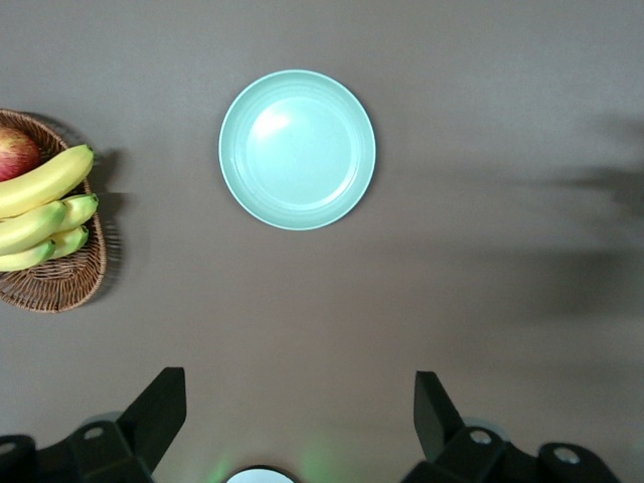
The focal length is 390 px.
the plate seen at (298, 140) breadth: 19.9 centimetres.
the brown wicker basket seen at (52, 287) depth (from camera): 57.0 centimetres.
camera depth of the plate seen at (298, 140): 50.7 centimetres.
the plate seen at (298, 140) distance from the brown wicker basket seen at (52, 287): 42.1 centimetres.
